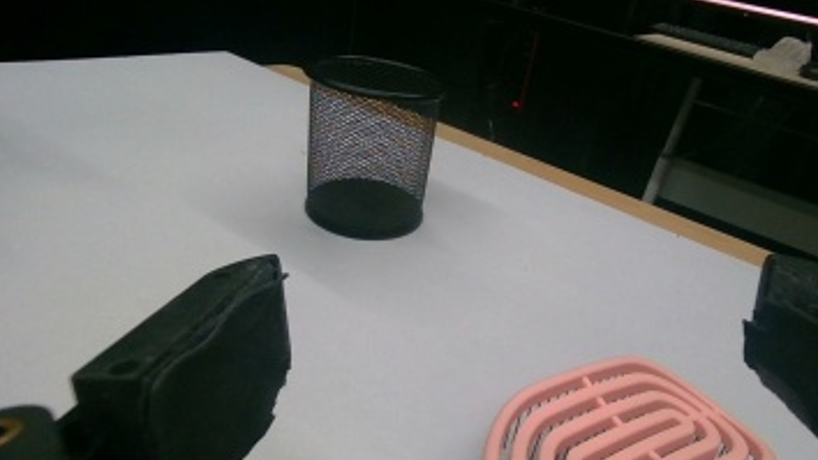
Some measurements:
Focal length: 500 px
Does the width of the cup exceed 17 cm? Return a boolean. False
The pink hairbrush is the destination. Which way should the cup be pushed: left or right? Right.
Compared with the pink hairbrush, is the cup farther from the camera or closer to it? Farther.
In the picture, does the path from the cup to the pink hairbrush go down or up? Down.
